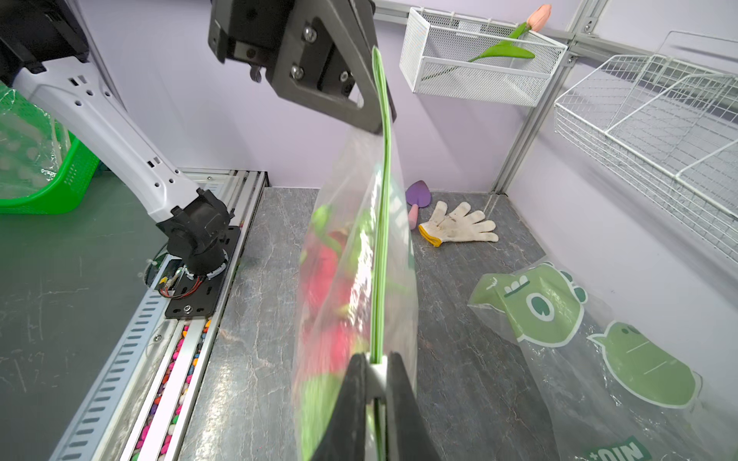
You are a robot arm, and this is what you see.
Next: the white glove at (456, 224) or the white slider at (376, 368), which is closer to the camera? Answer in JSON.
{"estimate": "white slider"}
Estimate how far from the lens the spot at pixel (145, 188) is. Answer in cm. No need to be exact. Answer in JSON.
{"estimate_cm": 35}
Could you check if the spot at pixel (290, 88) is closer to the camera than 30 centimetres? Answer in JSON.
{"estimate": true}
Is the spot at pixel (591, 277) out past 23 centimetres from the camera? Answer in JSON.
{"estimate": true}
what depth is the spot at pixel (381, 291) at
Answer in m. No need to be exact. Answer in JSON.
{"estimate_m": 0.09}
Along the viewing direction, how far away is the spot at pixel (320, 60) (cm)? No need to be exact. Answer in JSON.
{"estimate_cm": 14}
